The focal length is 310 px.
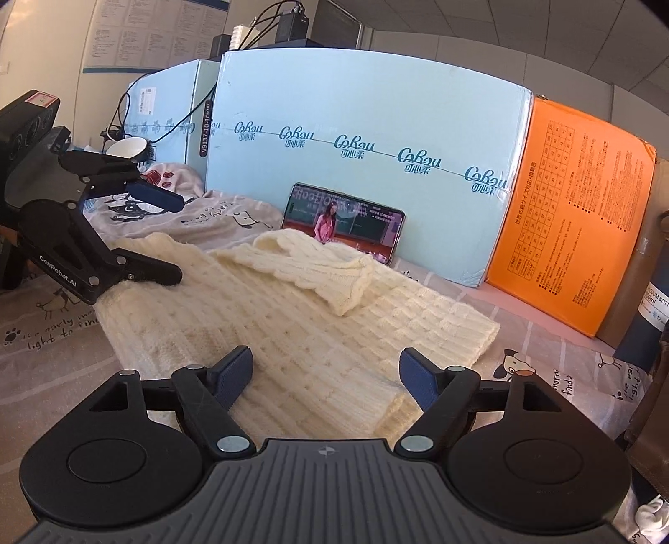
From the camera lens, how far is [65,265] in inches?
5.49

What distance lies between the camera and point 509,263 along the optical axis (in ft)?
1.250

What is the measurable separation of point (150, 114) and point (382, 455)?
82.1cm

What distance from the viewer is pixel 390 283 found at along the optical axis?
0.894ft

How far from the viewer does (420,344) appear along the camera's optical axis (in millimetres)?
212

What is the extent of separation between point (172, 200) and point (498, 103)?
37.1 cm

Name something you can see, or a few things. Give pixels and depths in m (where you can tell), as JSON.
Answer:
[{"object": "orange box", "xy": [573, 218], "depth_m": 0.303}, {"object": "sweater", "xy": [293, 343]}, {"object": "white bowl", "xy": [128, 147], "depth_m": 0.603}, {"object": "phone", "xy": [343, 222], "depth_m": 0.398}, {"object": "blue carton", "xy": [376, 113], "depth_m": 0.348}]

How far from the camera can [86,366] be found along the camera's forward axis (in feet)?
0.484

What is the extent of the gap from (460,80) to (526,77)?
150.20 inches

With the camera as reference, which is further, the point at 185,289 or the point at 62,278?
the point at 185,289

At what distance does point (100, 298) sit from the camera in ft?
0.508

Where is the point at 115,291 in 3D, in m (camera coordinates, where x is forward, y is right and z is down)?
(0.160, -0.128, 0.007)

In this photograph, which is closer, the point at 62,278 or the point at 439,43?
the point at 62,278

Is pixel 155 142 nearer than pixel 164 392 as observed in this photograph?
No

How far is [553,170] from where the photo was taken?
0.308m

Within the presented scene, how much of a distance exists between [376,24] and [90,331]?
4.555 m

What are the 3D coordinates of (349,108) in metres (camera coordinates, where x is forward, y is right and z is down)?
(0.358, 0.032, -0.220)

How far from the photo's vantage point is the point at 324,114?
37.4 centimetres
